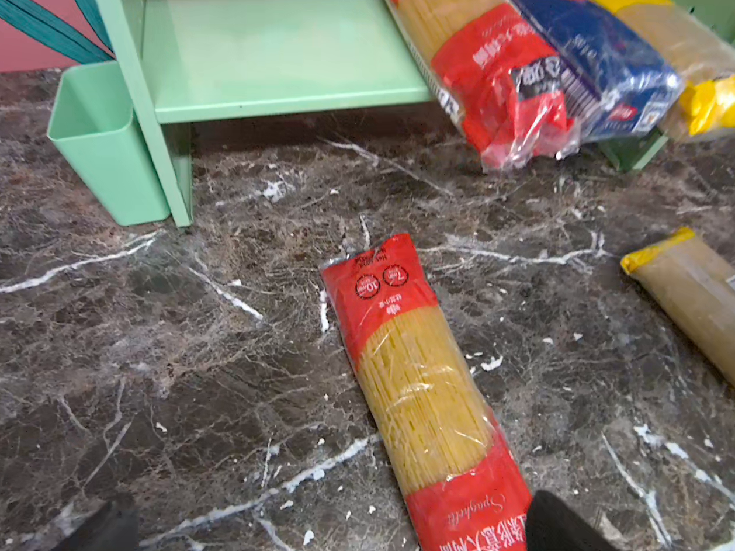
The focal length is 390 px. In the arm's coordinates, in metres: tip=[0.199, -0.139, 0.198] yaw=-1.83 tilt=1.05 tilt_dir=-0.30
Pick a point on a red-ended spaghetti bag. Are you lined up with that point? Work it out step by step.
Red-ended spaghetti bag: at (422, 398)
Where the gripper would land if lowered vertically: (303, 547)
Offset right in the image ≈ 0.080 m
Offset up in the image ≈ 0.082 m
Image right, in the arm's axes = (cos(yaw), sin(yaw)) = (cos(-1.83), sin(-1.83)) = (-0.256, -0.967)
Image up, in the arm's axes = (-sin(yaw), cos(yaw)) = (0.967, -0.256)
Move = offset right × image right + offset up × image up = 0.080 × (-0.256, -0.967) + 0.082 × (0.967, -0.256) = (0.059, -0.098) m
Goal = tip + move = (0.199, -0.139) + (0.059, -0.098) = (0.258, -0.237) m
Distance to move = √(0.059² + (-0.098)²) = 0.114 m
Lined up (within 0.02 m)? 0.114 ≥ 0.02, so no
